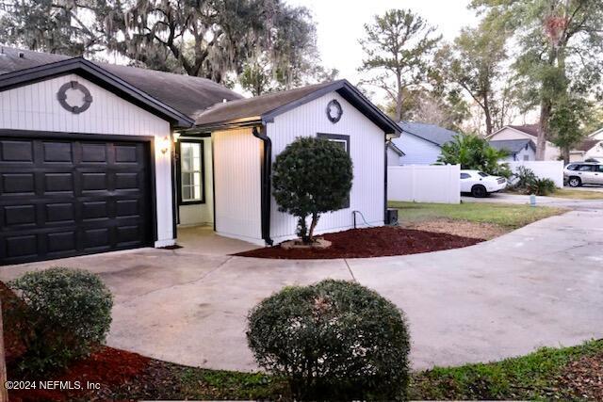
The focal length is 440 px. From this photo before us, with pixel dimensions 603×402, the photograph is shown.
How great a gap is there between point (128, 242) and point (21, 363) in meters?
5.64

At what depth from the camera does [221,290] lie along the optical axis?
5.82 metres

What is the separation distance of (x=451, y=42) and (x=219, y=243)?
35.6 metres

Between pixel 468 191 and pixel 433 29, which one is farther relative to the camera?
pixel 433 29

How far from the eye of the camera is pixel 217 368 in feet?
11.6

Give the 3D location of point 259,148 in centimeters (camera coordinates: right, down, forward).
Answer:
(-85, -107, 891)

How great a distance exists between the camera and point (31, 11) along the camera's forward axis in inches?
686

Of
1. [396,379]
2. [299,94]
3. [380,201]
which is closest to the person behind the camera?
[396,379]

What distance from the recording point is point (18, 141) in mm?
7137

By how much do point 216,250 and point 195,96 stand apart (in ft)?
20.0

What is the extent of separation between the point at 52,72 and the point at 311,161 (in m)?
4.56

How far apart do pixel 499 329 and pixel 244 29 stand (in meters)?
17.3

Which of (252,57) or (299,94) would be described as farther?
(252,57)

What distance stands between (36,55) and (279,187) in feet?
28.6

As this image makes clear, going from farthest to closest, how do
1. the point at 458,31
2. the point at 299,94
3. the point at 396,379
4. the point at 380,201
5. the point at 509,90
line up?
the point at 458,31 → the point at 509,90 → the point at 380,201 → the point at 299,94 → the point at 396,379

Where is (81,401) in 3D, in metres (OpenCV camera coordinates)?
(-1.44, 1.31, 2.88)

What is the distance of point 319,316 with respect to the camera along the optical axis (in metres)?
2.72

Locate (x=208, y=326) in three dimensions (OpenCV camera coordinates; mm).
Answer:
(-948, 1280, 4492)

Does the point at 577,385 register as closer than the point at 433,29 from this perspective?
Yes

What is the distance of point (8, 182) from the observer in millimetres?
7055

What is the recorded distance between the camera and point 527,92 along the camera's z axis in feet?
88.6

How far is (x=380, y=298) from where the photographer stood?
2959 mm

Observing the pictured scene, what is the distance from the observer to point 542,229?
11086 mm
